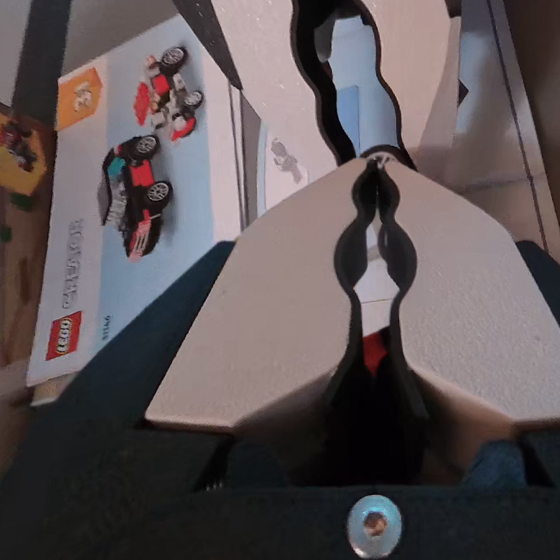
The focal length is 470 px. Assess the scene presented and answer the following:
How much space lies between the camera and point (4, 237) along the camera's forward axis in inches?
11.08

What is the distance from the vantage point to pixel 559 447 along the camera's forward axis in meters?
0.058

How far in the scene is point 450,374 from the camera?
68 mm

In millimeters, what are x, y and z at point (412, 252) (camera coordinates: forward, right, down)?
(90, 27, -6)

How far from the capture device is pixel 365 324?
18.7 cm

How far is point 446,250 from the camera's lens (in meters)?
0.088

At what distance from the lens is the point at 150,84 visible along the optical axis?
11.42 inches

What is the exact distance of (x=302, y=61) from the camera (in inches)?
5.47

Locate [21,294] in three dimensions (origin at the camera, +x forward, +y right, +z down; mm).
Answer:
(282, -126, 3)

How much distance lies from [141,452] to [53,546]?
0.038ft

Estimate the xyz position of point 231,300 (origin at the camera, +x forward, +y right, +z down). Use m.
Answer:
(0.087, -0.007, 0.003)

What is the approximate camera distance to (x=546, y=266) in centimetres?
8.1

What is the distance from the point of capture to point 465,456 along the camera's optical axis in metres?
0.071
